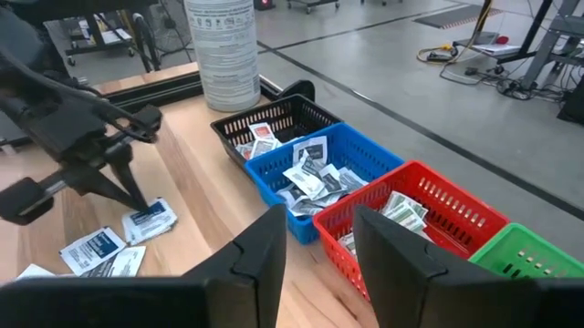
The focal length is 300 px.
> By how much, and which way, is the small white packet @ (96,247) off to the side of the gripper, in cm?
Measured left/right from the fingertips, the small white packet @ (96,247) sits 22.5cm left.
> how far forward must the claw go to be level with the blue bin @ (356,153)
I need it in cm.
The approach-axis offset between the TCP and the blue bin @ (356,153) is 27.7cm.
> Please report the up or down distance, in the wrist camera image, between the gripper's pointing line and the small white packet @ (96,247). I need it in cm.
The gripper's vertical error to the small white packet @ (96,247), expressed in its own frame, is 14.1cm down.
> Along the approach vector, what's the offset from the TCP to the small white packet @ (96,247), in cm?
Along where the gripper points, the separation between its tips and the small white packet @ (96,247) is 17.2cm.
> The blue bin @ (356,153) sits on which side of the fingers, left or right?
To grasp the blue bin @ (356,153), the jaws have to slide right.
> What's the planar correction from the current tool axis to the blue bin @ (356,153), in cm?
To line the gripper up with the blue bin @ (356,153) in its own frame, it should move 7.4cm right and 6.8cm down.
